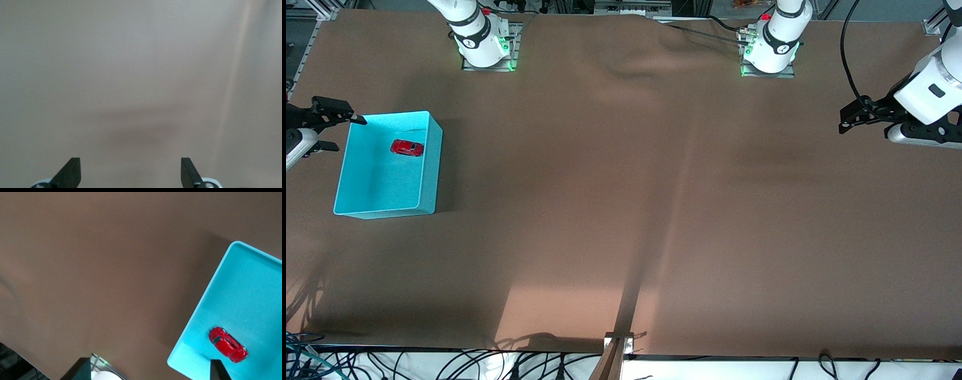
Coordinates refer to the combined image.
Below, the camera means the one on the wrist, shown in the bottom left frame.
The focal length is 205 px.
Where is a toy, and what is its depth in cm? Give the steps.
Location: (227, 345)
Opposite edges: (210, 330), (243, 359)
Apparent size = √((243 − 210)² + (359 − 330)²) = 44 px
Real size ≈ 10.3 cm
Distance = focal length × real size ÷ apparent size = 205 × 10.3 ÷ 44 = 48.0 cm
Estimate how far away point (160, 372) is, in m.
0.60
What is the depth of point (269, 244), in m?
0.43
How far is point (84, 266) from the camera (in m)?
0.57
